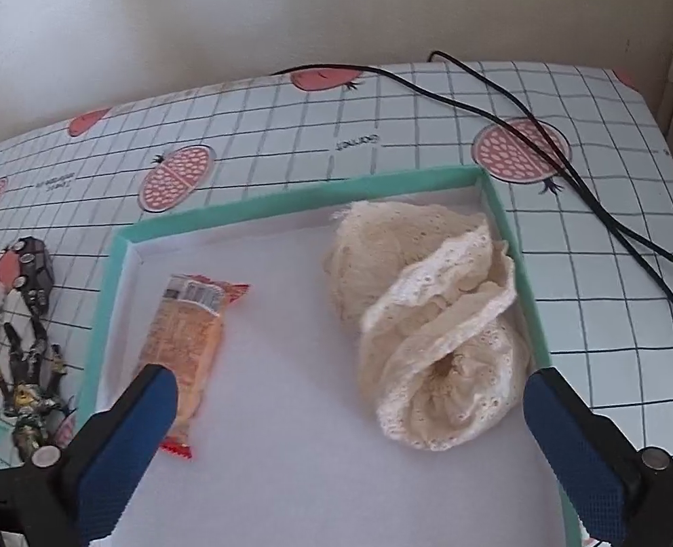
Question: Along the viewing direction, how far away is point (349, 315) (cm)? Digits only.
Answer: 18.9

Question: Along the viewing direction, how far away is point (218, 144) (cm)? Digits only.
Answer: 31.9

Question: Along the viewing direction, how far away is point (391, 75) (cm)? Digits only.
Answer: 31.2

